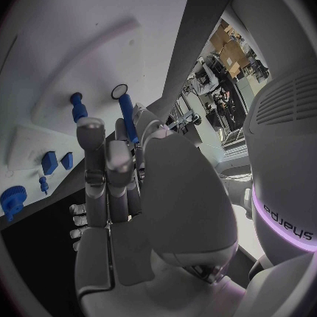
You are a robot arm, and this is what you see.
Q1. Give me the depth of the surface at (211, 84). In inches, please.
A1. It's about 69.9 inches away.

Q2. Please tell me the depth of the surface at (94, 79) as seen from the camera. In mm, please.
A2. That's 66 millimeters.

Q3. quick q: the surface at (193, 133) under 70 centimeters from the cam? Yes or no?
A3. no

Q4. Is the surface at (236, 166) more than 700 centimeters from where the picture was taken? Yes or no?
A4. no

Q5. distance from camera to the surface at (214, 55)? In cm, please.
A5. Estimated at 156.9 centimeters.

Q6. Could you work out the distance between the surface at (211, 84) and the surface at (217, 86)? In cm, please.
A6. About 28.8 centimeters, straight-line.

